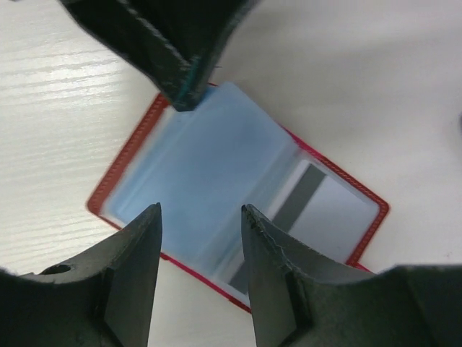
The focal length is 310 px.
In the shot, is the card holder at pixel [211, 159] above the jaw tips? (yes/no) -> yes
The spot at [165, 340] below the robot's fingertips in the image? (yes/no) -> yes
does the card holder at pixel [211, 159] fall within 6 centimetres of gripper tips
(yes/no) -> yes
